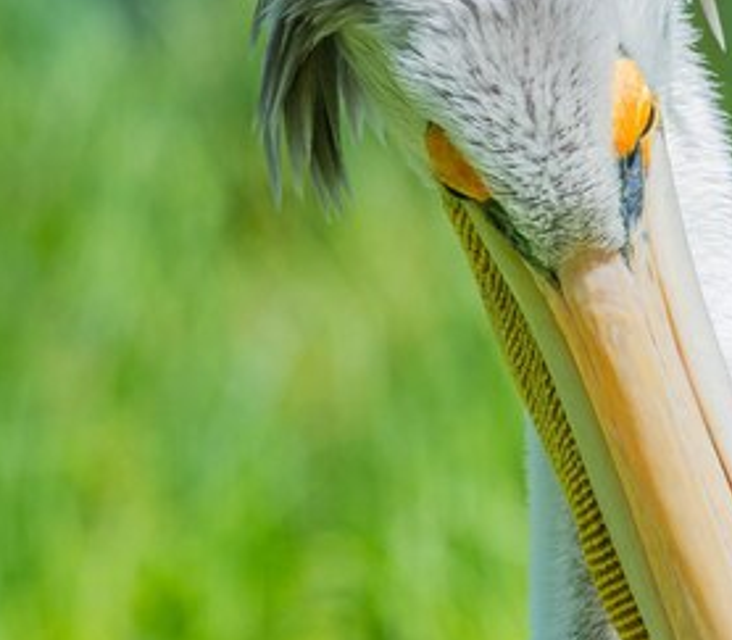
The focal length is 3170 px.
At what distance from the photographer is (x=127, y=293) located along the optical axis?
8772 millimetres

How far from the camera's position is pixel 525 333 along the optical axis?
306 cm

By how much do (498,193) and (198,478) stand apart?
17.6ft

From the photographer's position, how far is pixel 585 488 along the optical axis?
10.1 feet

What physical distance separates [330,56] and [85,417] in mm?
5189

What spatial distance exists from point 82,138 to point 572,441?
664cm

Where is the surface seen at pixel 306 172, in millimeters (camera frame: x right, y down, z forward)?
(-60, -150, 3240)

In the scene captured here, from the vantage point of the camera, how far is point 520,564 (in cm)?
801

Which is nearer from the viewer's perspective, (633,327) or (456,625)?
(633,327)

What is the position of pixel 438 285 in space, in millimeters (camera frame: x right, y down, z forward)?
(199, -94, 8740)

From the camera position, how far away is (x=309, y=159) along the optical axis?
10.6 feet

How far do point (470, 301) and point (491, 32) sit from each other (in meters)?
5.65

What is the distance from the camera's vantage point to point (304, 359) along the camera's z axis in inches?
351

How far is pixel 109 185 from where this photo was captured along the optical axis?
30.5 feet

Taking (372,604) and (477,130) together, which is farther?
(372,604)

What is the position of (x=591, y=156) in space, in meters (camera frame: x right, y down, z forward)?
(0.20, -0.15, 2.83)

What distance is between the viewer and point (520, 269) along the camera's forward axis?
9.72 ft

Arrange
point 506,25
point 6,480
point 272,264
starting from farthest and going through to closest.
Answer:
1. point 272,264
2. point 6,480
3. point 506,25

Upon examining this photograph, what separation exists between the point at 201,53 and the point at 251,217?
75 centimetres

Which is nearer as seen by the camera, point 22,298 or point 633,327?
point 633,327

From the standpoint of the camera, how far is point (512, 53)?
2789mm

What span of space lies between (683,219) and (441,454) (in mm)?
5138

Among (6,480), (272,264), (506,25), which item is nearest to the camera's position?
(506,25)
